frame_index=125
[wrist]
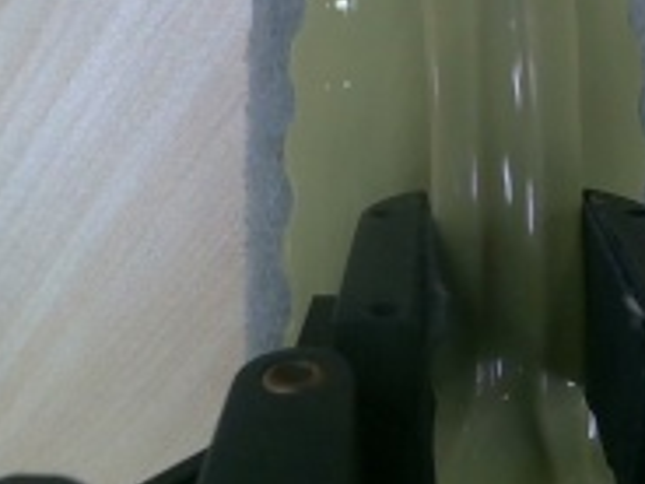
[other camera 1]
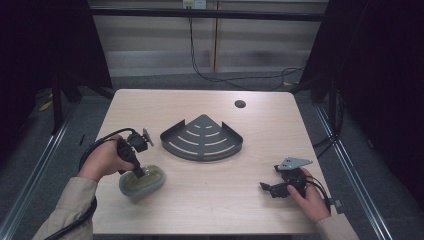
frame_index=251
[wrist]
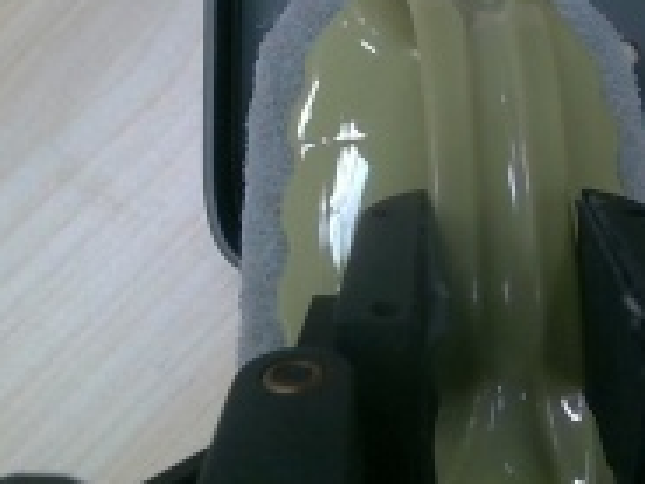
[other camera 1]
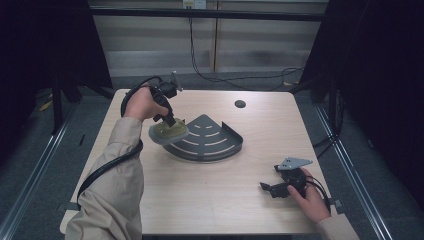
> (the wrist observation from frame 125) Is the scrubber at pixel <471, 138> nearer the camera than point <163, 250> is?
yes
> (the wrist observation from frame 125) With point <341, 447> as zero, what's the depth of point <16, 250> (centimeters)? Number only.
11.7
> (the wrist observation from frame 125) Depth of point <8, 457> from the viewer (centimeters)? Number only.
19.7
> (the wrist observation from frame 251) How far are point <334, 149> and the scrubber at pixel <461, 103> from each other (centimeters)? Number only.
2.3
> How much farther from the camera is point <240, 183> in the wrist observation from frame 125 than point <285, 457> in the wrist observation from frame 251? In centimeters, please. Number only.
11.3
